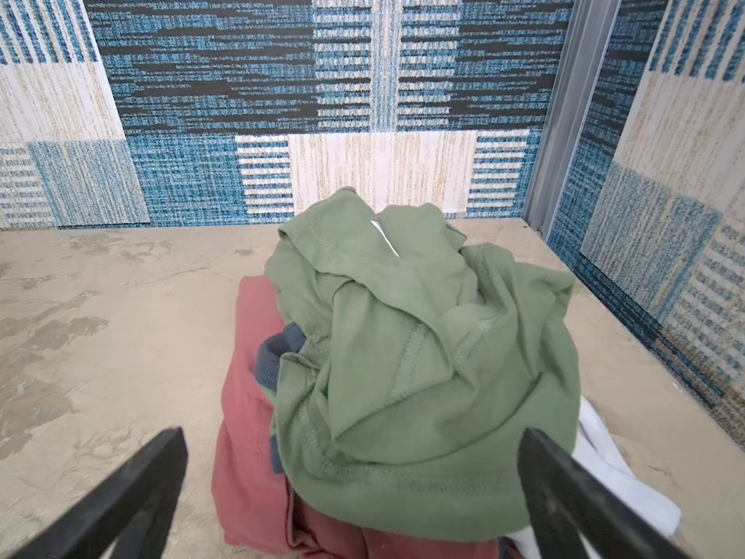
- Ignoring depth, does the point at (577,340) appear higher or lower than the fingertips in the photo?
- higher
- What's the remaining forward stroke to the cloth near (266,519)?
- 3.5 centimetres
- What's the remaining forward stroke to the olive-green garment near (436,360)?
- 5.7 centimetres
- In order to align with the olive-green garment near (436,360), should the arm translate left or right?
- right
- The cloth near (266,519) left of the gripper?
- yes
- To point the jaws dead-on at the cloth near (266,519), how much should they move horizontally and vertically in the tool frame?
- left 4.0 centimetres and down 9.6 centimetres
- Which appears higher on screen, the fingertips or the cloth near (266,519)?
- the fingertips
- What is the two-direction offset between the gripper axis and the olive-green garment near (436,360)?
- right 4.0 centimetres and down 2.1 centimetres
